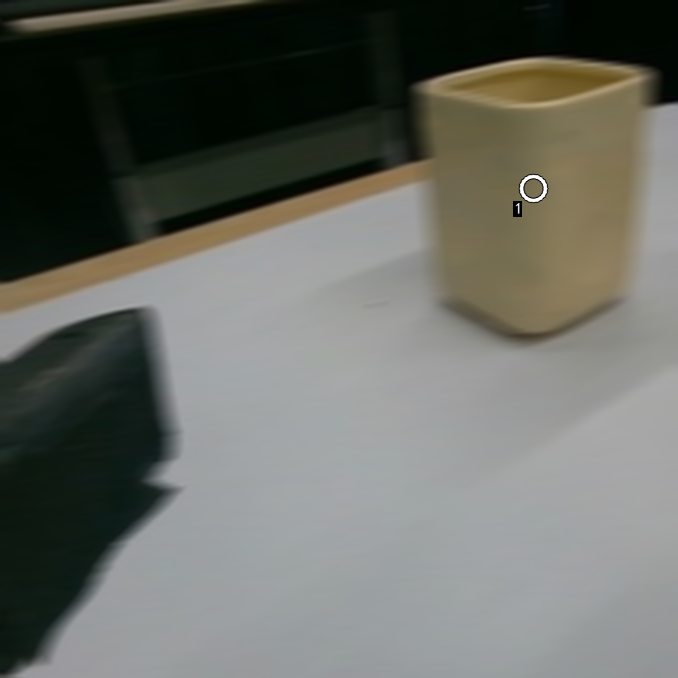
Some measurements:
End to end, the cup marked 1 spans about fourteen centimetres.
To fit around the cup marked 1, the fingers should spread ten centimetres.
